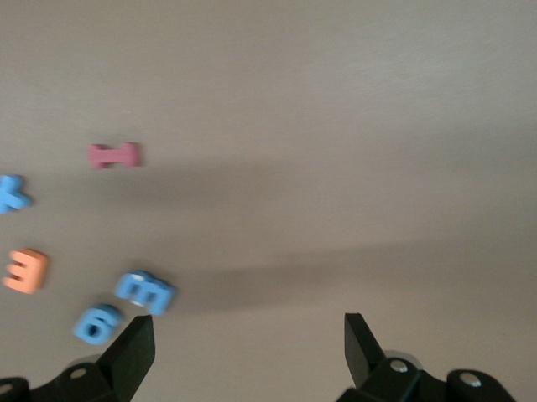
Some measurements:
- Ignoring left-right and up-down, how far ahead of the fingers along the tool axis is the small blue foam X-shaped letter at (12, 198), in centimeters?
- Looks like 7.4 cm.
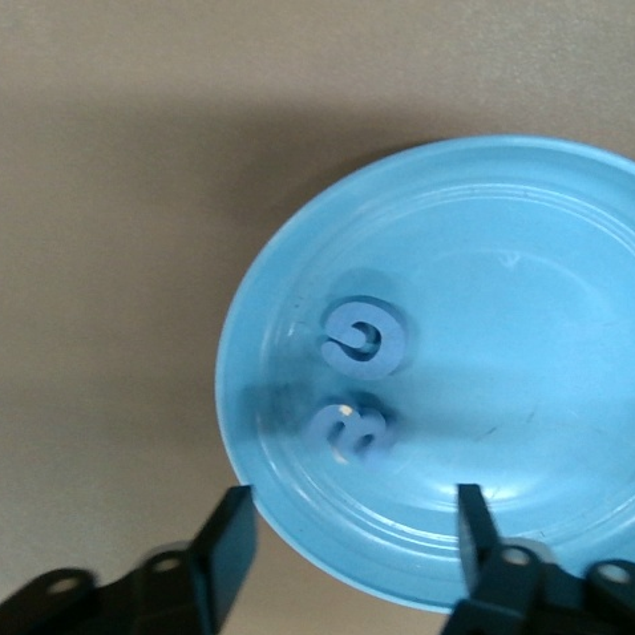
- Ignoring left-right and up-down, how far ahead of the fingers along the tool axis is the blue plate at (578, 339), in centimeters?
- Looks like 3.3 cm.
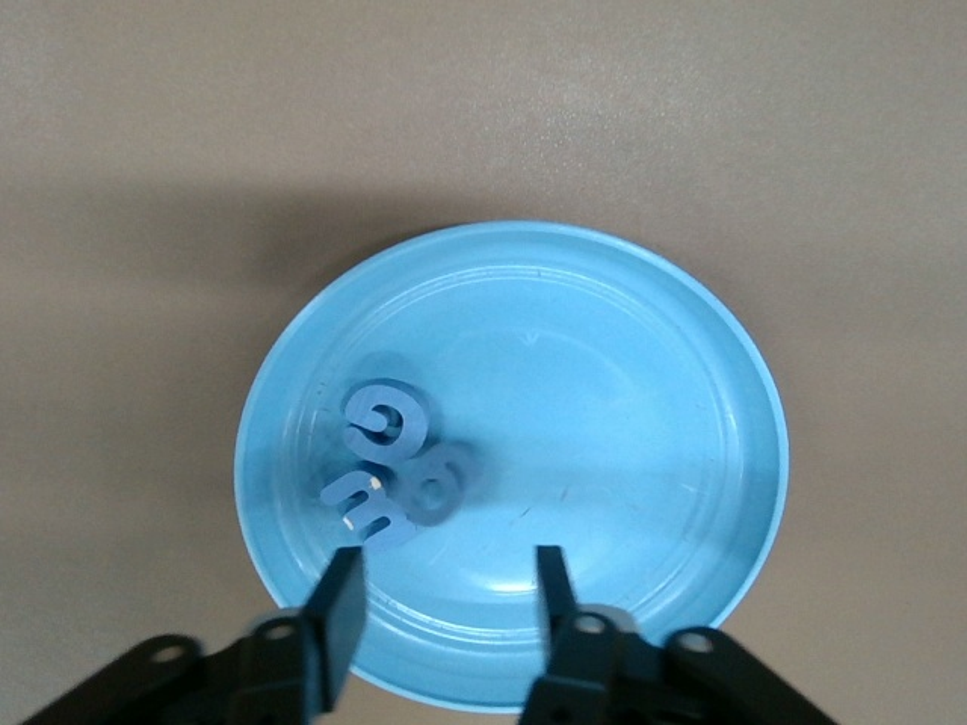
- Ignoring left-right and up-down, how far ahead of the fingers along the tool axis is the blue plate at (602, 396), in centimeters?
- Looks like 5.9 cm.
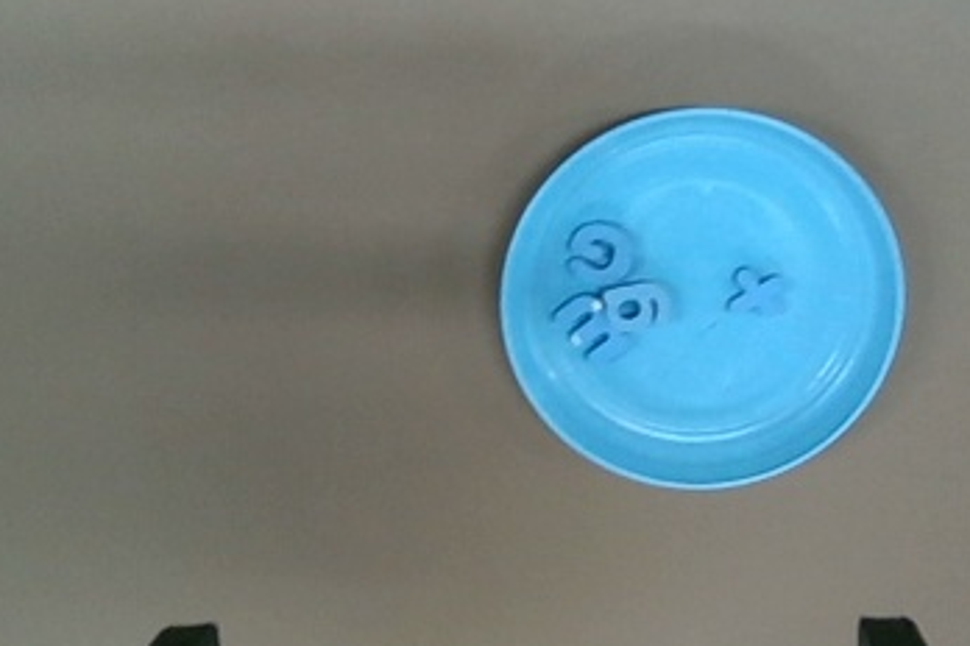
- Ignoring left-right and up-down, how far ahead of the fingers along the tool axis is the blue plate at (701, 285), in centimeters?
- Looks like 38.6 cm.
